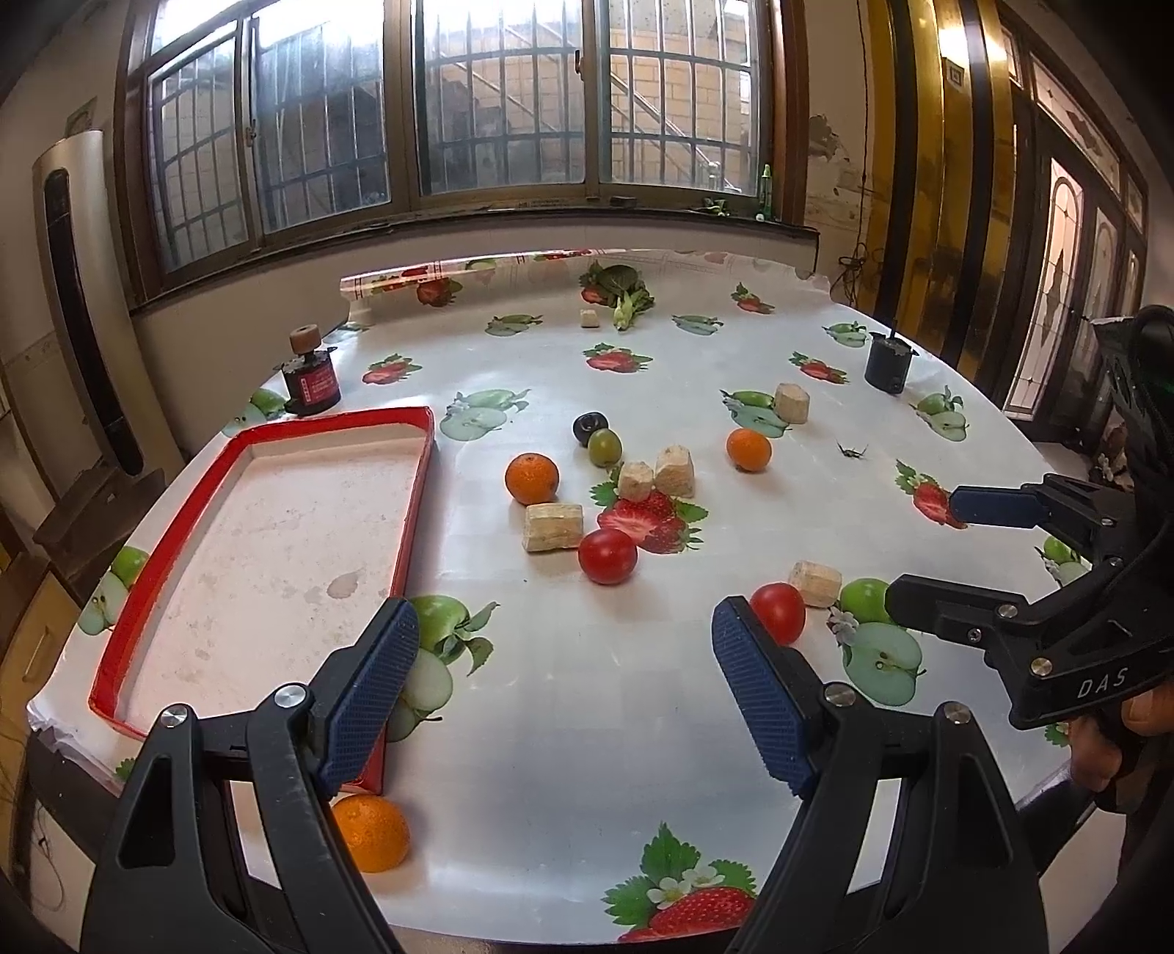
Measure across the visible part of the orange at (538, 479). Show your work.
Real size ≈ 3.5 cm
Endpoints: (505, 479), (558, 479)
Apparent size = 558 − 505 = 53 px
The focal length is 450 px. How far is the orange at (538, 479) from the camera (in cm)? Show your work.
Distance = focal length × real size / apparent size = 450 × 3.5 / 53 = 29.7 cm
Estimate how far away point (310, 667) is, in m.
0.202
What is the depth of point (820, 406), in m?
0.418
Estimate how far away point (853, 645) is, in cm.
20.5
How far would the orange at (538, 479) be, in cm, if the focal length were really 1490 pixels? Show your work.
Distance = focal length × real size / apparent size = 1490 × 3.5 / 53 = 98.4 cm
